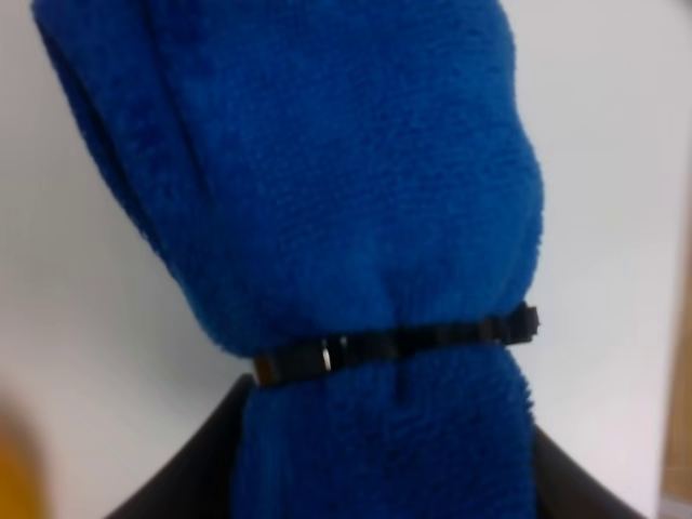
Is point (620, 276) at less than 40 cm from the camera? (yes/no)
Yes
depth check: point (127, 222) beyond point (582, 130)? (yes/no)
No
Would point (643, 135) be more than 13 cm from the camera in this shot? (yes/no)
Yes
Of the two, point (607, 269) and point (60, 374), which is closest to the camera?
Point (60, 374)
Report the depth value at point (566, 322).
Approx. 23.2 cm
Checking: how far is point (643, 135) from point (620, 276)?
Approx. 5.2 cm
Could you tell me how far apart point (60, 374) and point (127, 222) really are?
Approx. 5.0 cm
